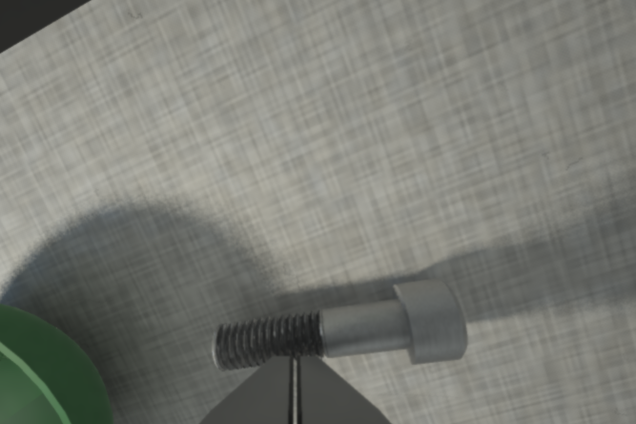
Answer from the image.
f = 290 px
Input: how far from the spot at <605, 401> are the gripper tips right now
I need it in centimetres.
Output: 14.2 cm
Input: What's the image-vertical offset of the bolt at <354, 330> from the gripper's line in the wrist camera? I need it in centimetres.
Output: 1.4 cm up
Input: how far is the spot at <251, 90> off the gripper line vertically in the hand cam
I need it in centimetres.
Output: 10.0 cm up
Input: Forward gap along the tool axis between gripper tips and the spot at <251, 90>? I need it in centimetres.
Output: 4.8 cm
